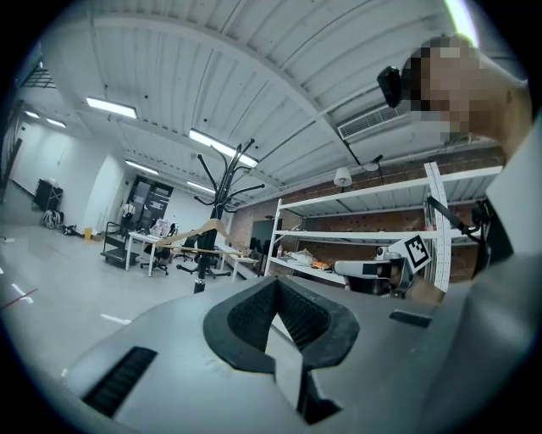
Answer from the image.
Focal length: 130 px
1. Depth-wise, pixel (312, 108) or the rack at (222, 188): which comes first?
rack at (222, 188)
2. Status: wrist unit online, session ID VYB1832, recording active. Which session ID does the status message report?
The session ID is VYB1832.
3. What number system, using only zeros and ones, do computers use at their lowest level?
Binary
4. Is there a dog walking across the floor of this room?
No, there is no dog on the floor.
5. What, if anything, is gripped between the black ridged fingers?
Nothing that I can see
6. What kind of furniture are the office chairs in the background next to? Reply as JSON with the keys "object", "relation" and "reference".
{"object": "office chairs", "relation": "next to", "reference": "white tables"}
